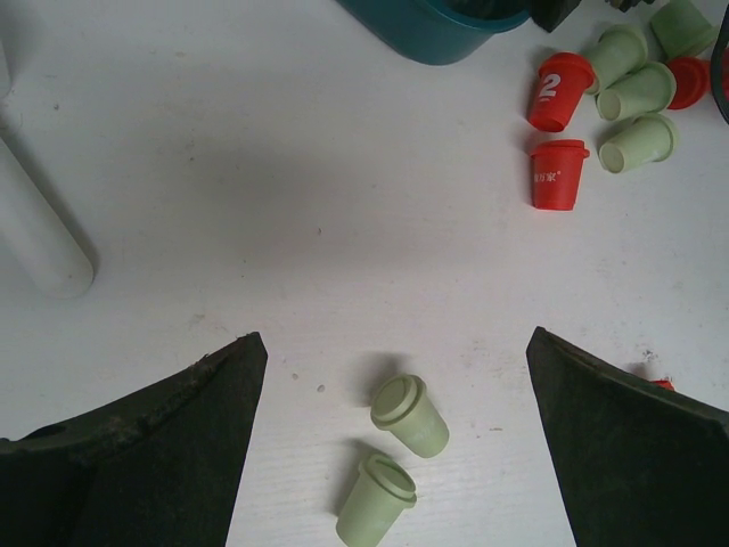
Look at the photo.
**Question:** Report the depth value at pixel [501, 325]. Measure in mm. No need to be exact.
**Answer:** 295 mm

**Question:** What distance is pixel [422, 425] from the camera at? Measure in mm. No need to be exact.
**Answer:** 242 mm

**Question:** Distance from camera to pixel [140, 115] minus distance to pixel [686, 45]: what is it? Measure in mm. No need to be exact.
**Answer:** -89 mm

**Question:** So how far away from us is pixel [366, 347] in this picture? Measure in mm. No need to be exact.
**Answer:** 267 mm

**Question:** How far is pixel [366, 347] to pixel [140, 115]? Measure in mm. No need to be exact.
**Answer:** 179 mm

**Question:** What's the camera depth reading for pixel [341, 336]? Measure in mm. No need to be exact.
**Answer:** 263 mm

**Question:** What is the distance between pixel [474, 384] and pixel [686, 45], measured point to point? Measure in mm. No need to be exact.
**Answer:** 296 mm

